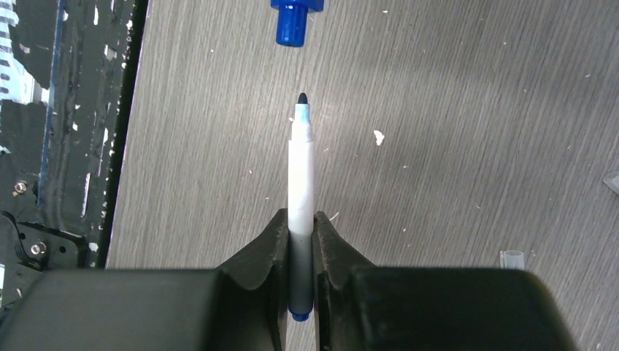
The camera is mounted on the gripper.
### Checking: how far is the surface at (x=328, y=96) from my camera right now (millimeters)?
Looks like 222 mm.

### how far is it the surface at (x=221, y=226) to the surface at (x=326, y=206)
In millimeters, please.
I'd say 85 mm.

### The surface at (x=326, y=206) — depth (millimeters)?
About 232 mm from the camera.

### Depth to the surface at (x=475, y=121), please. In millimeters, please.
208 mm or so.

